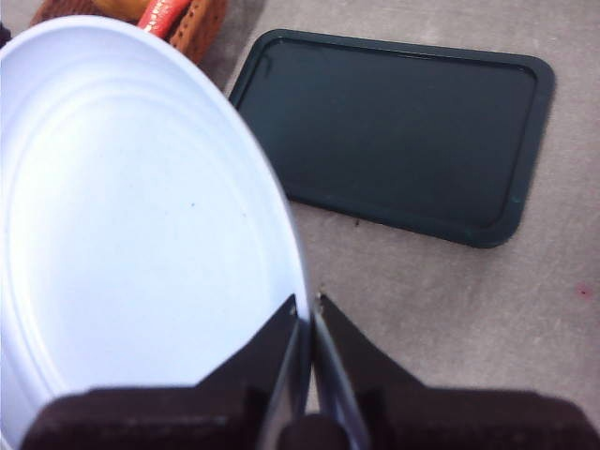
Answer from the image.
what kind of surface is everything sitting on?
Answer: a plain greyish-brown surface
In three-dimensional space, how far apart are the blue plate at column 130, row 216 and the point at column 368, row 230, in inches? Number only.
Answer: 7.9
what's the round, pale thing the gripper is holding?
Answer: a plate
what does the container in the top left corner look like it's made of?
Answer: it looks like it's woven from brown wicker or something similar.
